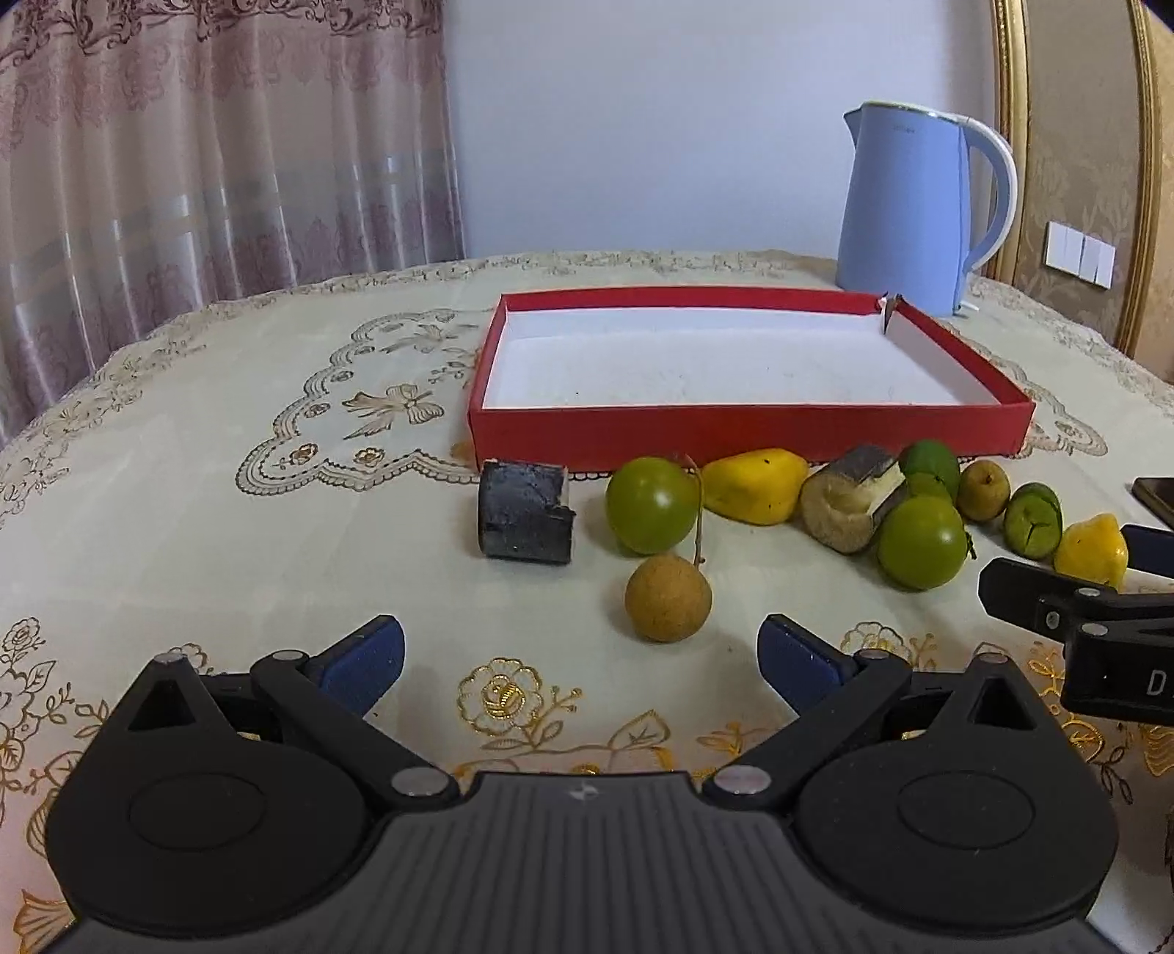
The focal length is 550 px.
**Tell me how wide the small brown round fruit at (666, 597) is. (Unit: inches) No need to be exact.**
1 inch

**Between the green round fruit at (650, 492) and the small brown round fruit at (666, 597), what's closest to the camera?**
the small brown round fruit

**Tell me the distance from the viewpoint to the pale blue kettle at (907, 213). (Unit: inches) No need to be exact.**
17 inches

